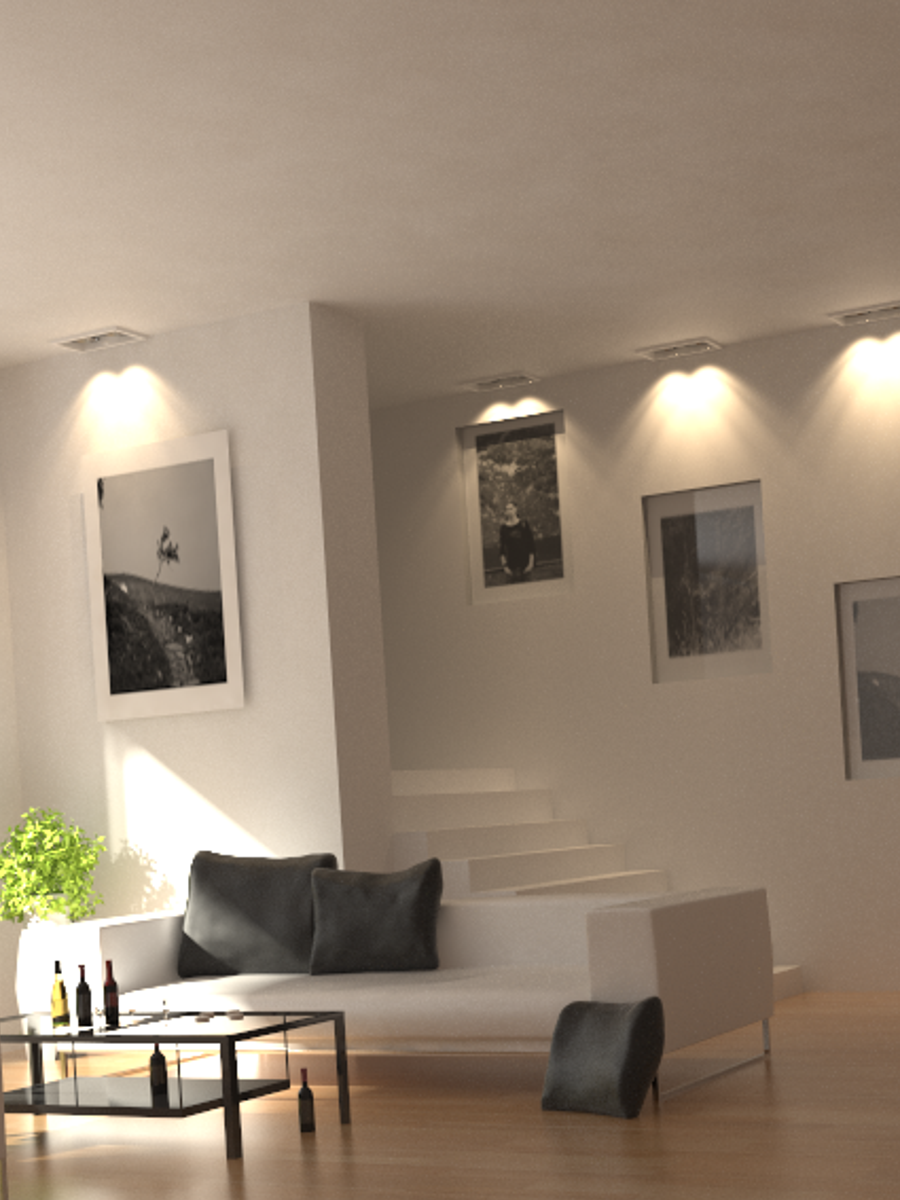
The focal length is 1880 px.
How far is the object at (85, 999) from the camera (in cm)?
711.7
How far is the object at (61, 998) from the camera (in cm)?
716.4
